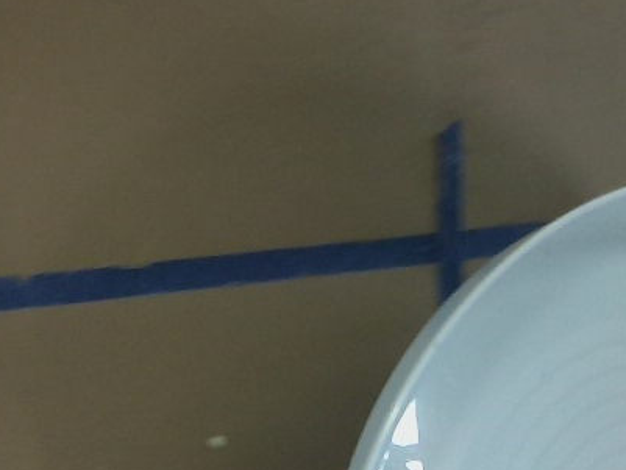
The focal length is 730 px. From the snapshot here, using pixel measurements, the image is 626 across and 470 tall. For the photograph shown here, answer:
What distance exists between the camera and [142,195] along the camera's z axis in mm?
218

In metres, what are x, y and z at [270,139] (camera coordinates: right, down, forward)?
(-0.013, -0.030, 0.229)

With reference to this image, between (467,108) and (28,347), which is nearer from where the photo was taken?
(28,347)

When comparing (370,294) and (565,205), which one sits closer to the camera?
(370,294)

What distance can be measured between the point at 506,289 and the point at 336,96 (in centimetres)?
9.2

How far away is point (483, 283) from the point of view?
0.17 m

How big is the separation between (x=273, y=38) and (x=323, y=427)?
0.13m

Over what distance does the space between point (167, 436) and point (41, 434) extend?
0.04m

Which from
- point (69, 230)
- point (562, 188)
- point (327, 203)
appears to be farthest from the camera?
point (562, 188)

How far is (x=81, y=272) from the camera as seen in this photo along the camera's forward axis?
0.712 ft

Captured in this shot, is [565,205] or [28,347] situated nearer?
[28,347]

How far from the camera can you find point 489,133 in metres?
0.25

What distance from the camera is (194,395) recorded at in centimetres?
22.8

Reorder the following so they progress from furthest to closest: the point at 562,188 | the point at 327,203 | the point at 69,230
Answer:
the point at 562,188
the point at 327,203
the point at 69,230

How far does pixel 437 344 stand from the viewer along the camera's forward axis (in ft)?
0.53

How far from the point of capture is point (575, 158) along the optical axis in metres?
0.26

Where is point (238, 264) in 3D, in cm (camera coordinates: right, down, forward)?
(-2.4, 0.9, 23.1)

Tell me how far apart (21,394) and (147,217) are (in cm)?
6.5

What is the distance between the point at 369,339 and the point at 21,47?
0.14 m

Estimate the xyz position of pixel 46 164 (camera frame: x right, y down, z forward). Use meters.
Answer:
(-0.078, -0.021, 0.210)

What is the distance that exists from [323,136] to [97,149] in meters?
0.07

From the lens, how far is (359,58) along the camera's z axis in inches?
9.34

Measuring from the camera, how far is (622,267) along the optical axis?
0.639ft
